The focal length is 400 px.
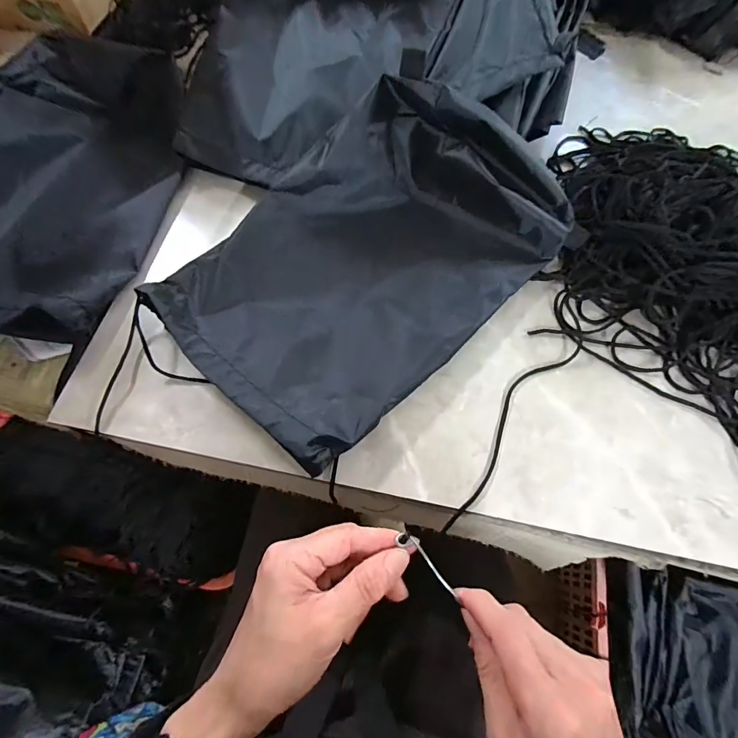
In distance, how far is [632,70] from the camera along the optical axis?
0.597m

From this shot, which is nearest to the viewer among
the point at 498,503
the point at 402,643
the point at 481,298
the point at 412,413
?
the point at 498,503

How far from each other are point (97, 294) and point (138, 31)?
0.514m

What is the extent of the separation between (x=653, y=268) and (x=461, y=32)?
0.356 m

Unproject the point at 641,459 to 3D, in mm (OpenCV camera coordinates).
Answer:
(246, 82, 360)

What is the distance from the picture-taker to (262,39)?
0.507 meters

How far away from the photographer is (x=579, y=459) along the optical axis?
1.186ft

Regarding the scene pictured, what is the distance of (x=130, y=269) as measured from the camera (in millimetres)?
447

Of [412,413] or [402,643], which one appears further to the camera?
[402,643]

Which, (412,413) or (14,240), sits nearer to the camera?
(412,413)

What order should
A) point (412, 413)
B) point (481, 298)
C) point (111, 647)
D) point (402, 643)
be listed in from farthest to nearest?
point (111, 647)
point (402, 643)
point (481, 298)
point (412, 413)

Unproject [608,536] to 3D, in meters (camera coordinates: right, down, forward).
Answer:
(0.203, 0.143, 0.339)

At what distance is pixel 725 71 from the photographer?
0.578 meters

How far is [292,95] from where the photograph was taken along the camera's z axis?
0.474 meters

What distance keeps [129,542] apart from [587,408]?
763mm

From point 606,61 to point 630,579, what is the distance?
2.644 ft

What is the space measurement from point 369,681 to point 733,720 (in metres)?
0.718

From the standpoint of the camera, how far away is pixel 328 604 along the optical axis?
212mm

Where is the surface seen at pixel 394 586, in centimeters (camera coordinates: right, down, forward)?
(1.5, 12.8, 23.4)

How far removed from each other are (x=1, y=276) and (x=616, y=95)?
2.734 feet

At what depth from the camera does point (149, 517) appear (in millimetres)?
717

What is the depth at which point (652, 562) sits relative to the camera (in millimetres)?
338
